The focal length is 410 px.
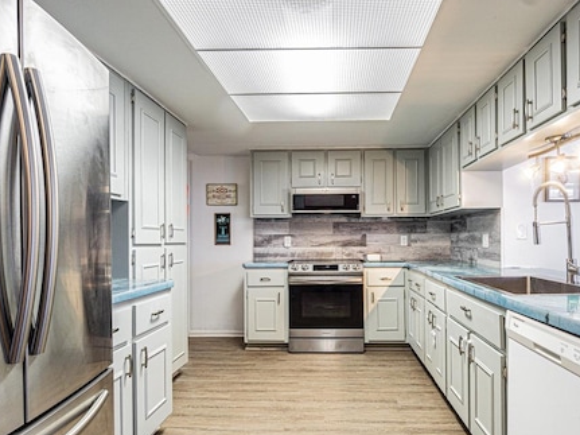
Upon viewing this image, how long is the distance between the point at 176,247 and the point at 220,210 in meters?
1.52

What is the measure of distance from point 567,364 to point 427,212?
127 inches

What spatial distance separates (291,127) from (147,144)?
1243 mm

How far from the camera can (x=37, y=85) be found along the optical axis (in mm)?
987

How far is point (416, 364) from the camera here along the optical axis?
346 cm

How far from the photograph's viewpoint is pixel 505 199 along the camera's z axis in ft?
10.2

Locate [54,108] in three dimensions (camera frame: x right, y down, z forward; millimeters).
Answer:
(-583, -268, 1100)

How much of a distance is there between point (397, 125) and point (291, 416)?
244 cm

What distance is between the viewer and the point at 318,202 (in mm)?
4391

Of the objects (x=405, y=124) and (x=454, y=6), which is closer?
(x=454, y=6)

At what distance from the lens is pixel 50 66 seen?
110cm

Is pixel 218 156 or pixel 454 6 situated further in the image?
pixel 218 156

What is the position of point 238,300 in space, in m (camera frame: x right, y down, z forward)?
(-0.58, 0.98, 4.76)

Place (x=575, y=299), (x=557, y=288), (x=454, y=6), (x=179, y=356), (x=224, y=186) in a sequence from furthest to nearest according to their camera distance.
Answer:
(x=224, y=186) > (x=179, y=356) > (x=557, y=288) > (x=454, y=6) > (x=575, y=299)

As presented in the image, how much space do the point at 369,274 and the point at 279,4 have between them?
280 cm

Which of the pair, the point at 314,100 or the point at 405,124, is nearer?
the point at 314,100

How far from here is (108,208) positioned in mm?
1391

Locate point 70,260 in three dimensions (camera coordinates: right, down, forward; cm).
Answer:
(-58, 12, 114)

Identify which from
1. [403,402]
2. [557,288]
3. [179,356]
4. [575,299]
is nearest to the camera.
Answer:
[575,299]

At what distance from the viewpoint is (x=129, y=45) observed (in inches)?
86.5

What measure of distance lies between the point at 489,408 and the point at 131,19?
7.86 ft

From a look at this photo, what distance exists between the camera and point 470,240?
152 inches

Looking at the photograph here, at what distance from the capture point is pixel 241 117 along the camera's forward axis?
3377 mm
